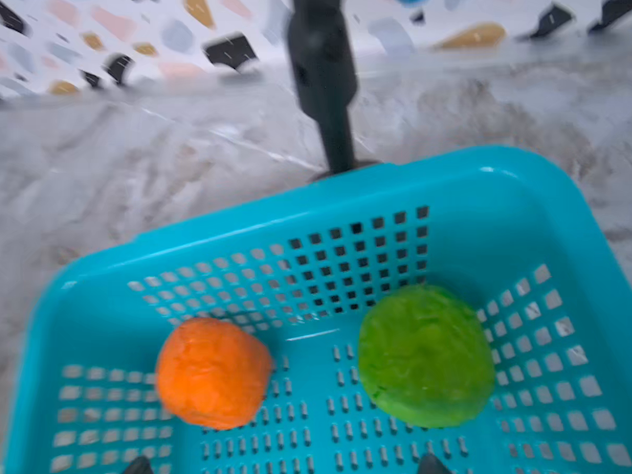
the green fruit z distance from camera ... 16.1 cm
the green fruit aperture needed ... 6.2 cm
